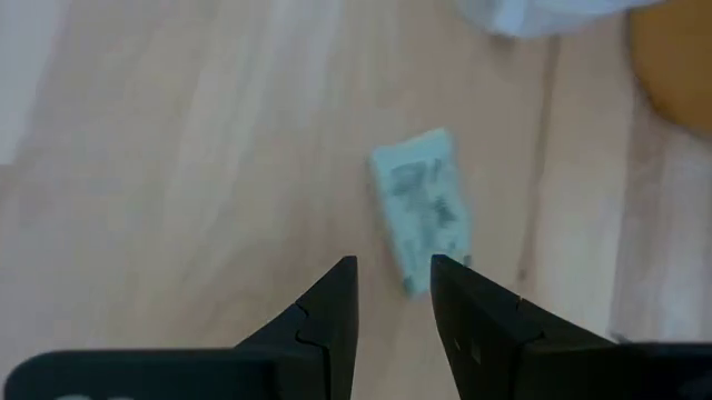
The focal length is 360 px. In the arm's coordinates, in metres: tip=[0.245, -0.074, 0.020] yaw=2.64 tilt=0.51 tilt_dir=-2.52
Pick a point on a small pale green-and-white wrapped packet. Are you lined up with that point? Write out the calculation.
Small pale green-and-white wrapped packet: at (424, 207)
Going straight down, the gripper lands at: (366, 262)
Offset right in the image ≈ 0.024 m
Offset up in the image ≈ 0.021 m
Image right, in the arm's axes = (cos(yaw), sin(yaw)) = (cos(2.64), sin(2.64)) = (-0.877, 0.481)
Image up, in the arm's axes = (-sin(yaw), cos(yaw)) = (-0.481, -0.877)
Move = offset right * image right + offset up * image up = 0.024 * (-0.877, 0.481) + 0.021 * (-0.481, -0.877) = (-0.031, -0.007) m
Target = tip + move = (0.245, -0.074) + (-0.031, -0.007) = (0.214, -0.081) m
Distance to move = sqrt((-0.031)^2 + (-0.007)^2) = 0.032 m
Lined up (within 0.02 m)? 0.032 >= 0.02, so no
